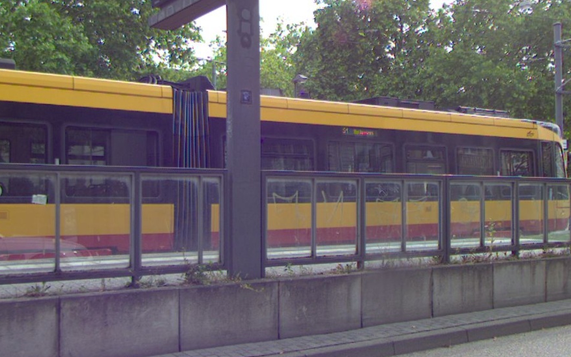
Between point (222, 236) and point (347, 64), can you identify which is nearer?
point (222, 236)

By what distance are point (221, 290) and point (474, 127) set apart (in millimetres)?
12936

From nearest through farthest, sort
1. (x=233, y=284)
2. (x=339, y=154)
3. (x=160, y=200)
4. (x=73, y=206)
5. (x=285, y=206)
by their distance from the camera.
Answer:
(x=233, y=284) < (x=73, y=206) < (x=160, y=200) < (x=285, y=206) < (x=339, y=154)

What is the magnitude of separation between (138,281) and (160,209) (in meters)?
6.43

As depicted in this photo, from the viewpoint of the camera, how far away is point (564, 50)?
47.9 metres

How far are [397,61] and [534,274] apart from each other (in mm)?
44909

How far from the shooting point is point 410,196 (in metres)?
15.3

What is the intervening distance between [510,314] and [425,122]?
9348 millimetres

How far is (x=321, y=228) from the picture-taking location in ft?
44.7

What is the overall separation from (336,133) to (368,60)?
42.3 meters

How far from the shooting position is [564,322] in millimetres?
7358

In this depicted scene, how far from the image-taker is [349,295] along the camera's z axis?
20.6 feet

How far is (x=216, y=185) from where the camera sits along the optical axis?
557 centimetres

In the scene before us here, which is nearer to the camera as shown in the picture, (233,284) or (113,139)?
(233,284)

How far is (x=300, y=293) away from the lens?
5916 mm

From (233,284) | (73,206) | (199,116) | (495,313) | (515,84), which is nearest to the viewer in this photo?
(233,284)

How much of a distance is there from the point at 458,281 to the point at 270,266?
2.24 m

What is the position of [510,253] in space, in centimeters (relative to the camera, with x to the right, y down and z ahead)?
(263, 86, 791)

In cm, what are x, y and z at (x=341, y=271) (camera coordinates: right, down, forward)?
(52, 86, 622)

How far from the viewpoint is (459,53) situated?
4625 cm

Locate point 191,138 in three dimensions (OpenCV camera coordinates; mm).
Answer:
(-1806, -730, 12074)

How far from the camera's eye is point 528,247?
8630 mm

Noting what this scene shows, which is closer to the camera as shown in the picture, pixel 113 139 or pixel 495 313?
pixel 495 313
